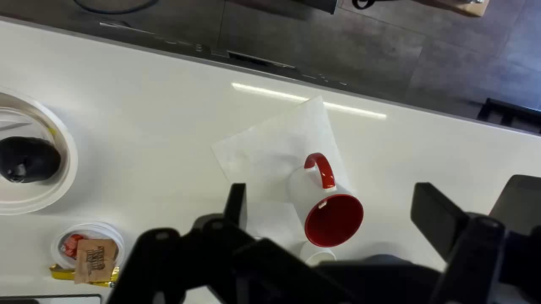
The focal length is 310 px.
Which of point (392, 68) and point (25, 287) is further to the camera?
point (392, 68)

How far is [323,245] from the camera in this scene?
1.421ft

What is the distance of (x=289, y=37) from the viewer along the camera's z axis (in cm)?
122.6

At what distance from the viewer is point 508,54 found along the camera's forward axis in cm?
148.1

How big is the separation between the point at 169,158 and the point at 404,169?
15.57 inches

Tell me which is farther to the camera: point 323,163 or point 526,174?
point 526,174

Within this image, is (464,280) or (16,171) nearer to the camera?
(464,280)

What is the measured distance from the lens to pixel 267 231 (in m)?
0.533

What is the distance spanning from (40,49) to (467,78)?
1.663m

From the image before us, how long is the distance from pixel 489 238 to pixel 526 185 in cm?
66.1

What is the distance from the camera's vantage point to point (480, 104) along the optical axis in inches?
61.39

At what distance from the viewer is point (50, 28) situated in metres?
0.354

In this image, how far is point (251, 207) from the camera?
0.505 m

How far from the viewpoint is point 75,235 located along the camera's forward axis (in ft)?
1.411

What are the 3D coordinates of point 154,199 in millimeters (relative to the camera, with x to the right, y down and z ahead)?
(-174, 69, 458)

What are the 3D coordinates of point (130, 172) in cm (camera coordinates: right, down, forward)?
(-19.7, 2.6, 43.3)

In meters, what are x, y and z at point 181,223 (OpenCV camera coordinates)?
(-0.141, 0.110, 0.486)

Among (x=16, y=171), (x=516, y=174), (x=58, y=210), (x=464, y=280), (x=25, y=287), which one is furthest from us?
(x=516, y=174)

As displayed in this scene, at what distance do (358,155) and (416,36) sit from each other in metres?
1.086

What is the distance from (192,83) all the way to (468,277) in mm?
381

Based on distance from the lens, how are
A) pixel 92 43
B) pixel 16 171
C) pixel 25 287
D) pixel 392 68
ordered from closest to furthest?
pixel 16 171 < pixel 92 43 < pixel 25 287 < pixel 392 68

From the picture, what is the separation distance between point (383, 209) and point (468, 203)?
19.5cm

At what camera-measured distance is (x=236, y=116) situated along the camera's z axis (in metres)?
0.437
